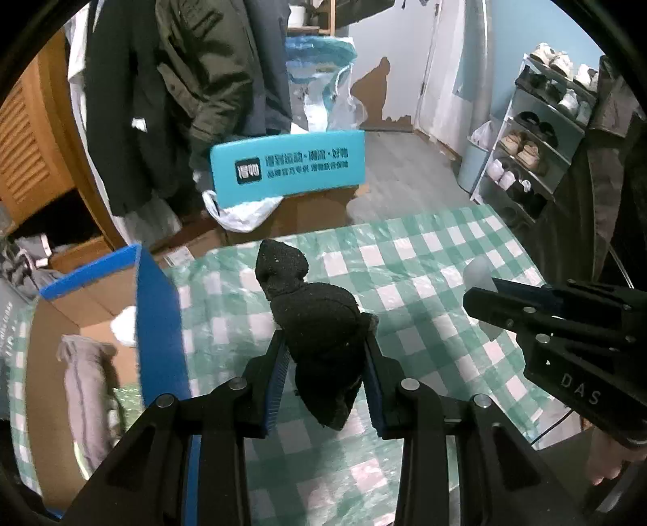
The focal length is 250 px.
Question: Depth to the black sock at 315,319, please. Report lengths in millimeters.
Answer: About 109 millimeters from the camera.

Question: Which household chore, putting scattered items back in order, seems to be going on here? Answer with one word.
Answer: Tidying

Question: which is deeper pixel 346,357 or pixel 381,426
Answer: Pixel 346,357 is further.

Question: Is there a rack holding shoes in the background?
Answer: Yes, on the right

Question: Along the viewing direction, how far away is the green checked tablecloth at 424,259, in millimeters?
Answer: Roughly 376 millimeters.

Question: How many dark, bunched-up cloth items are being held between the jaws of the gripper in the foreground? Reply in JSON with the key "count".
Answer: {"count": 1}

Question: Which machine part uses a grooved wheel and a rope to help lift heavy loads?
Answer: A pulley

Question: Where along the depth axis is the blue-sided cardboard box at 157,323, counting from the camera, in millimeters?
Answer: I'd say 209 millimeters.

